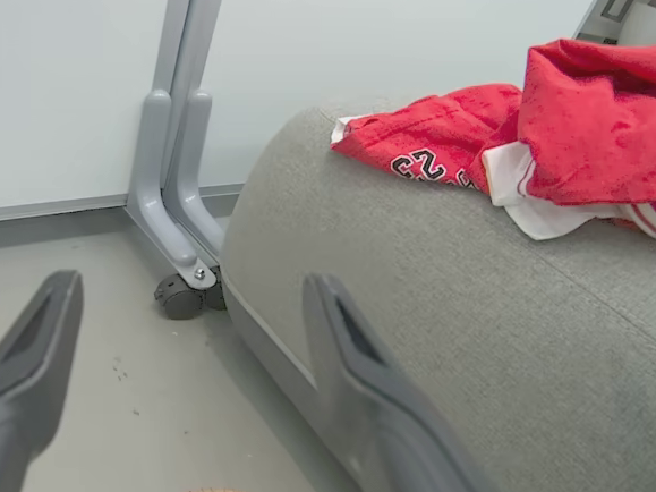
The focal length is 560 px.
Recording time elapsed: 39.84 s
Q1. How far is point 28,181 from where the picture was taken?
A1. About 0.634 m.

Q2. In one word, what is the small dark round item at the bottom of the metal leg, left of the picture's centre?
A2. Castor

Q3. Compared with the castor at 180,296, is point 520,311 closer to the camera? Return a boolean.
A3. True

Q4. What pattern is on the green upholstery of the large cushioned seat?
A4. The upholstery is grey, not green.

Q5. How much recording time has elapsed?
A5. 39.84 s

Q6. What's the depth to point 500,57?
A6. About 1.214 m.

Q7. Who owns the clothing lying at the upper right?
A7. The photo can't tell us who owns it.

